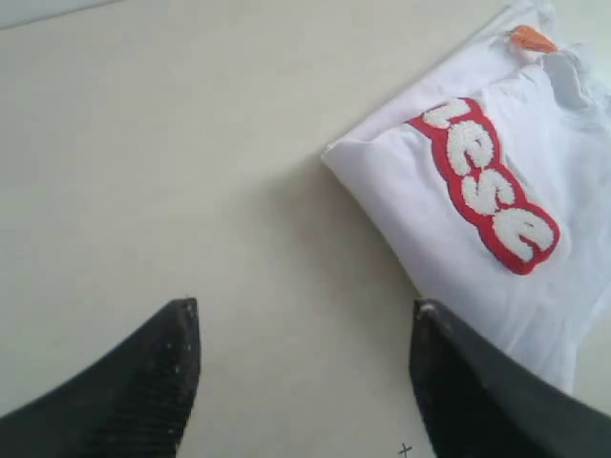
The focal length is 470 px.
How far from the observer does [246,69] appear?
1.245 ft

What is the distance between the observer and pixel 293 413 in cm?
29.5

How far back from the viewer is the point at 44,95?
0.326 m

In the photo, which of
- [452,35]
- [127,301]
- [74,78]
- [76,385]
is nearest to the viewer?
[76,385]

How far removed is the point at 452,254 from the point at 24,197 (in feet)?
0.921

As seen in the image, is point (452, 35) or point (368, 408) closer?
point (368, 408)

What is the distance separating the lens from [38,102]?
0.323 meters

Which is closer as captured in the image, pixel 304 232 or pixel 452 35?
pixel 304 232

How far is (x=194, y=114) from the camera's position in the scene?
1.155 feet

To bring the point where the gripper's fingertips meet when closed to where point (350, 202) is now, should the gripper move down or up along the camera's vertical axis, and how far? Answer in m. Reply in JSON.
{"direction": "up", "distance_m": 0.036}

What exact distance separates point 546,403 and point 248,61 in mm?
354

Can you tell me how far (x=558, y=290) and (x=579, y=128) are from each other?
18.3cm

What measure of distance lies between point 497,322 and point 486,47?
0.281 meters

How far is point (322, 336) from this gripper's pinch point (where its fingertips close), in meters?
0.205

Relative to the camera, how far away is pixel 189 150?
34.0 centimetres

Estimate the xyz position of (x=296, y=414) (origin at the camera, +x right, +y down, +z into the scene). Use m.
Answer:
(-0.004, 0.129, 0.295)

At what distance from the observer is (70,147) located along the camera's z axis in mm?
318

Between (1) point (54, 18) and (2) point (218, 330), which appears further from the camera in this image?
(1) point (54, 18)

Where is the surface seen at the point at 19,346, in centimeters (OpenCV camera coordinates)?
(-16.0, 7.8, 26.8)

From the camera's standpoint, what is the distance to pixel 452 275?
0.315 meters

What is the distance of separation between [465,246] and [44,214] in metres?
0.277

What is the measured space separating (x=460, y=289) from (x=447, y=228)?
43 millimetres

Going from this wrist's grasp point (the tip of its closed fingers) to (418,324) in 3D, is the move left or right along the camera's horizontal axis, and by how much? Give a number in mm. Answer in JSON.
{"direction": "right", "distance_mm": 26}

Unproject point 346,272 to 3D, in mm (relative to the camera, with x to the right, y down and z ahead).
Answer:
(31, 47, 338)

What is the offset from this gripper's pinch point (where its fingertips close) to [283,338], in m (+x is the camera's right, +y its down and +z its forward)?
(-0.015, 0.054, 0.190)

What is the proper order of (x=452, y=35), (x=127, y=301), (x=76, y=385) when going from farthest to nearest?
(x=452, y=35)
(x=127, y=301)
(x=76, y=385)

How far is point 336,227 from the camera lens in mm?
349
